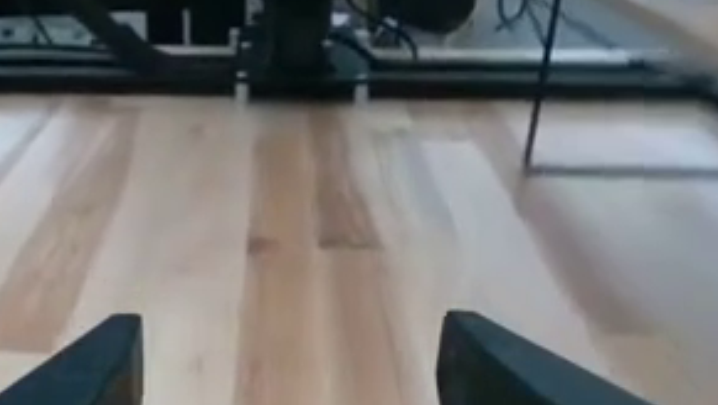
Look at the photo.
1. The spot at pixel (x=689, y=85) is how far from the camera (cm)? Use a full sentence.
The depth of the spot at pixel (x=689, y=85) is 77.2 cm.
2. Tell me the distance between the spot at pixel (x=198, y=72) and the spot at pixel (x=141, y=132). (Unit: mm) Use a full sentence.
Taking depth into account, the spot at pixel (x=198, y=72) and the spot at pixel (x=141, y=132) are 116 mm apart.
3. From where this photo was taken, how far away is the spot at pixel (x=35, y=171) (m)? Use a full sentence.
The range from the camera to the spot at pixel (x=35, y=171) is 0.543 m.
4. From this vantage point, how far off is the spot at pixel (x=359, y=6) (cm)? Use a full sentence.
From the viewpoint of this photo, the spot at pixel (x=359, y=6) is 72.3 cm away.
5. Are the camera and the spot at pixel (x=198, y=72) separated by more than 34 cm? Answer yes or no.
yes
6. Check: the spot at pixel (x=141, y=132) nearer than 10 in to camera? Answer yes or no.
no
